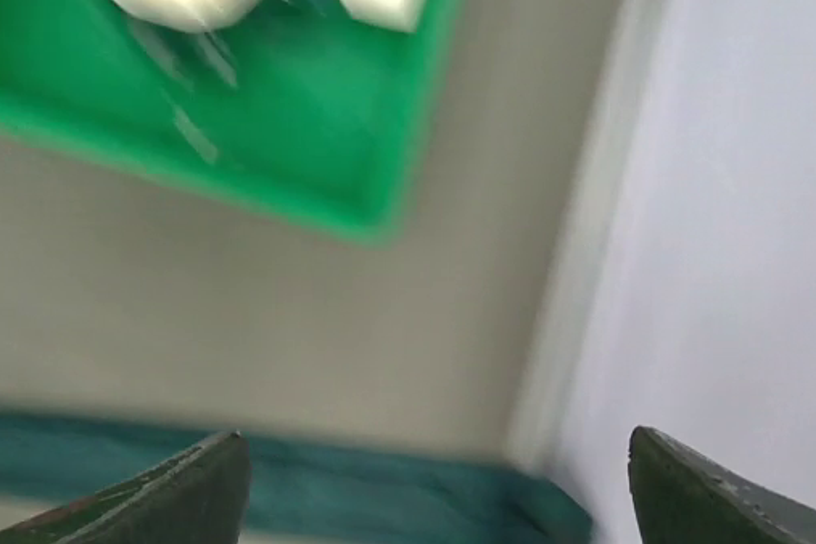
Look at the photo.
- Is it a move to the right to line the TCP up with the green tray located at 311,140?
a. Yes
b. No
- b. No
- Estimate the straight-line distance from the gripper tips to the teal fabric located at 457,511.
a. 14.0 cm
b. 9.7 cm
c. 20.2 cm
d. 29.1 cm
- d. 29.1 cm
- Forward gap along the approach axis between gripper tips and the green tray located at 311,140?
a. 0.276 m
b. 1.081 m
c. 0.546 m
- a. 0.276 m
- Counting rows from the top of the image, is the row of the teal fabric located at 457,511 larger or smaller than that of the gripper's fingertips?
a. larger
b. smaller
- a. larger
